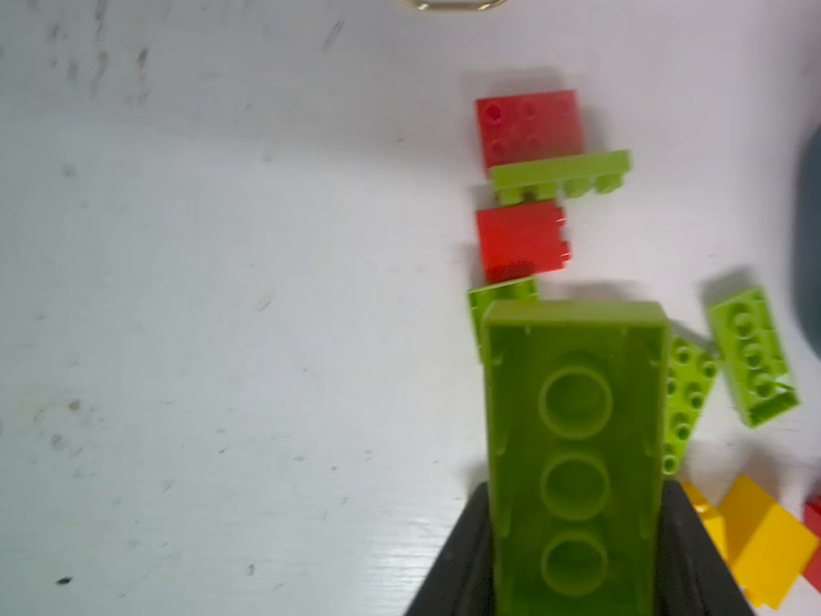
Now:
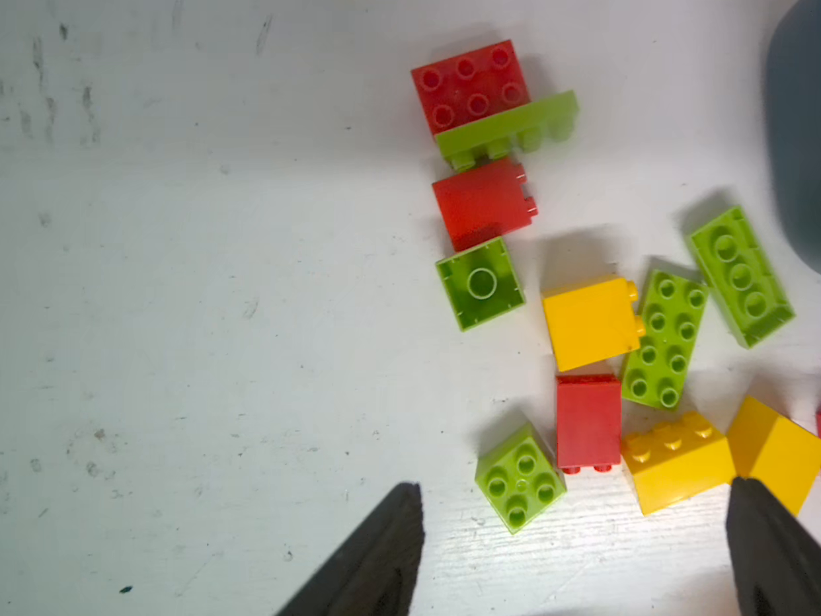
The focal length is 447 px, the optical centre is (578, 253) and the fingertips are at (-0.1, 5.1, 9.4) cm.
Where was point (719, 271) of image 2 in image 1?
[733, 346]
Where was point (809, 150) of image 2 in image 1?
out of view
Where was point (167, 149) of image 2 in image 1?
[213, 125]
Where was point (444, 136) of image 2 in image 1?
[498, 170]
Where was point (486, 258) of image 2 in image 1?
[516, 295]
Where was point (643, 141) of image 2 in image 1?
[679, 208]
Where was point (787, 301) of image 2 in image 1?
[793, 388]
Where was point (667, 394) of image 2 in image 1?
[668, 460]
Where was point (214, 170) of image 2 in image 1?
[256, 156]
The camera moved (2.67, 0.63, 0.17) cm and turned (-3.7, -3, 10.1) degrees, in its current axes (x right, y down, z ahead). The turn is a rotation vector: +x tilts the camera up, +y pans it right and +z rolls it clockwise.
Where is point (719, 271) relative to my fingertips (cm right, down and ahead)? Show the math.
Same point in image 1: (733, 346)
Lens distortion: small
With the camera's turn undone = (733, 346) rotated by (3.7, 3, -10.1) degrees = (770, 287)
Disparity in x = 770 − 719 = 51 px
Pixels from centre = 770 − 578 = 192 px
Depth = (focal length × move right − pixels from centre × move ahead) ÷ disparity = (447 × 2.67 − 192 × 0.17) ÷ 51 = (1193.49 − 32.64) ÷ 51 = 1160.85 ÷ 51 = 22.8 cm
Right of the camera = (x − centre x) × depth ÷ focal length = (719 − 578) × 22.8 ÷ 447 = 7.2 cm
Down from the camera = (y − centre y) × depth ÷ focal length = (271 − 253) × 22.8 ÷ 447 = 0.9 cm
From the fingertips = (right, down, depth) − fingertips = (7.2, 0.9, 22.8) − (-0.1, 5.1, 9.4) = (7.3, -4.2, 13.4) cm
Would the fingertips close on that exact spot? no
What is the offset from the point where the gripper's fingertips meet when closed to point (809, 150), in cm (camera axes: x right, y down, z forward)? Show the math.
Same point in image 1: out of view, so can't triangulate
Estimated depth ≈ 19.9 cm
Right of the camera ≈ 10.3 cm
Down from the camera ≈ -4.3 cm
From the fingertips = (right, down, depth) − fingertips = (10.3, -4.3, 19.9) − (-0.1, 5.1, 9.4) = (10.4, -9.4, 10.5) cm
Would the fingertips close on that exact spot? no
